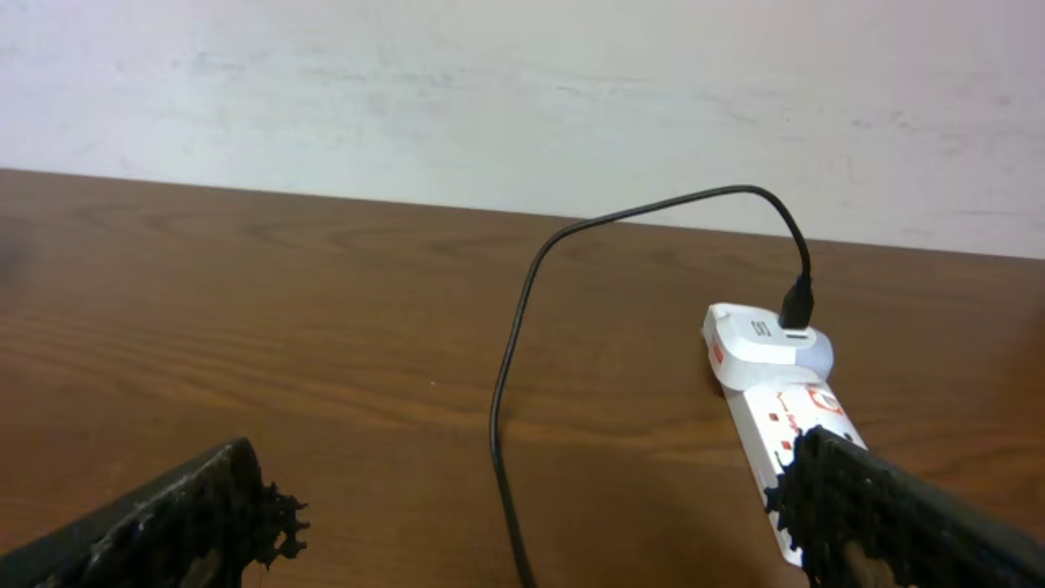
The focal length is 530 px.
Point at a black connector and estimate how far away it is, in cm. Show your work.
Location: (795, 312)
Edges: (792, 328), (804, 274)
Size in pixels = sqrt((804 - 792)**2 + (328 - 274)**2) = 55 px
Physical size ~ 3.6 cm
Distance from the camera = focal length * physical size / size in pixels = 530 * 3.6 / 55 = 34.7 cm
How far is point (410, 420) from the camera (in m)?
0.33
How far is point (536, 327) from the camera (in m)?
0.42
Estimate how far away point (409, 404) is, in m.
0.34
